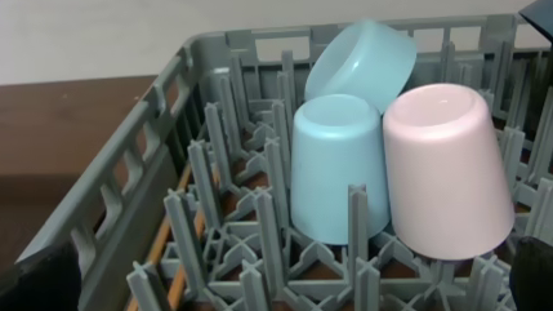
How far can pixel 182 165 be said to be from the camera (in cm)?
39.5

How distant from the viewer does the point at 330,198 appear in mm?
269

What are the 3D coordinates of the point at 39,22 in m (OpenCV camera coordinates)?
(-0.341, -0.192, 0.605)

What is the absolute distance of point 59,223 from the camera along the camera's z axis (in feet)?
0.732

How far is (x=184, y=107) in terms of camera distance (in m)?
0.420

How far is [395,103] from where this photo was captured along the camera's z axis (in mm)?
238

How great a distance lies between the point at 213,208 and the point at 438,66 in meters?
0.297

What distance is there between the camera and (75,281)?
90mm

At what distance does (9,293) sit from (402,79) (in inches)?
12.31

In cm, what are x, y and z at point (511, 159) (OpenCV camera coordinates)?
(15.8, 0.3, 27.2)

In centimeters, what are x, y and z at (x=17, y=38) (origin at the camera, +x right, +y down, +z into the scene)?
(-38.1, -17.4, 62.0)

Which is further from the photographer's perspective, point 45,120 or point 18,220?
point 45,120

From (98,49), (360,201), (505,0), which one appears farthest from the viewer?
(98,49)

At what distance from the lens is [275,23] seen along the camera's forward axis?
1.909 feet

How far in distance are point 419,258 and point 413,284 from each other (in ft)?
0.068

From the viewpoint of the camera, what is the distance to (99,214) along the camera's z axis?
27.2 cm

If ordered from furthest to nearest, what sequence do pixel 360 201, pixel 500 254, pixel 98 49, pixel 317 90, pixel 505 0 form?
pixel 98 49 > pixel 505 0 > pixel 317 90 > pixel 500 254 > pixel 360 201

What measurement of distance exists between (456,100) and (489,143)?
2.9cm

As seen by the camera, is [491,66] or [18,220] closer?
[18,220]

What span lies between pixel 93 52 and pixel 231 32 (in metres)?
0.279

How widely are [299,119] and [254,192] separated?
0.098m

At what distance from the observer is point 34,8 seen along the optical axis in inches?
23.34

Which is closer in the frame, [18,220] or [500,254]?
[500,254]
